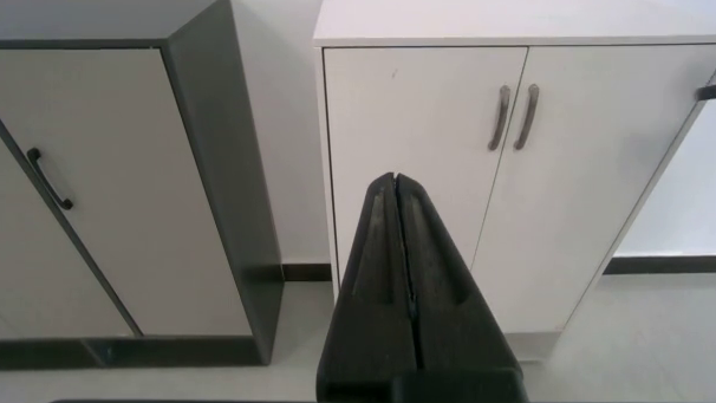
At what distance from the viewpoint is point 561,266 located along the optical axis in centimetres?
67.8

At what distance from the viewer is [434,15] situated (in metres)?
0.51

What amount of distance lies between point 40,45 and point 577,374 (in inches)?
43.51

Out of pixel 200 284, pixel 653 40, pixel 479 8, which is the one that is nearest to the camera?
pixel 653 40

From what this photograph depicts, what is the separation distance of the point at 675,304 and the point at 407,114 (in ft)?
3.21

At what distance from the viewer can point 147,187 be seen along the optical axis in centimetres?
55.8

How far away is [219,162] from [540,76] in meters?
0.45

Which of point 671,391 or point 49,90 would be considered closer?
point 49,90

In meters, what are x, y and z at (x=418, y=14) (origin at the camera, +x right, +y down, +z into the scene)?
(0.078, -0.244, 0.514)

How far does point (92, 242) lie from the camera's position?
2.074ft

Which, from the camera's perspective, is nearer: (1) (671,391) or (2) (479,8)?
(2) (479,8)

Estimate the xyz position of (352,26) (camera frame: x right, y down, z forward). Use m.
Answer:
(-0.007, -0.210, 0.474)

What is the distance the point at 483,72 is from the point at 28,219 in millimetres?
687

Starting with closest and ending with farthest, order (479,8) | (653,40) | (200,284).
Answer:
(653,40), (479,8), (200,284)

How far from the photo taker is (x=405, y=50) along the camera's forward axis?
44.1 cm

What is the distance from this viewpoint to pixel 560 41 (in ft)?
1.44

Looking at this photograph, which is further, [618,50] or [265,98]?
[265,98]

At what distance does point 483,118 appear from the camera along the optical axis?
0.50 meters

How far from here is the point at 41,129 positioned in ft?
1.66

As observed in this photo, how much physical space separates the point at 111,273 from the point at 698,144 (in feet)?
4.02

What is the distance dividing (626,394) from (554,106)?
72.0cm

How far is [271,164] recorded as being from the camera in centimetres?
84.9

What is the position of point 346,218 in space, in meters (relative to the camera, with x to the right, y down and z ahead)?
(-0.019, 0.025, 0.602)
